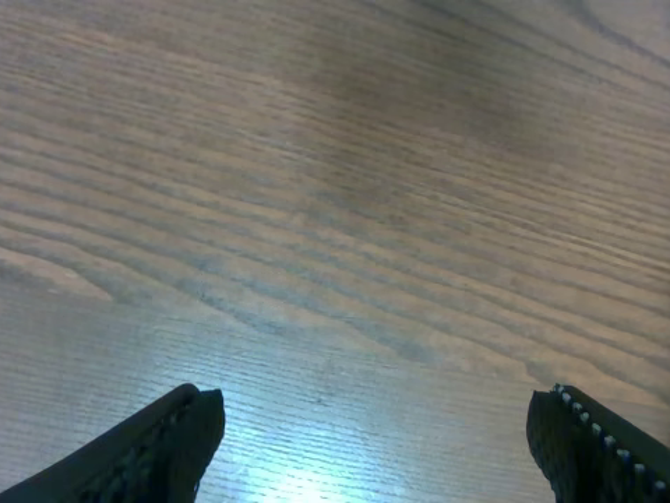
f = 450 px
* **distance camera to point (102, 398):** 10.3in
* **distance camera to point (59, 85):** 10.2in
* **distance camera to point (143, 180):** 10.3in
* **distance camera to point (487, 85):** 10.4in
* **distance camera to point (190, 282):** 10.3in
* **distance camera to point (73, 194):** 10.2in
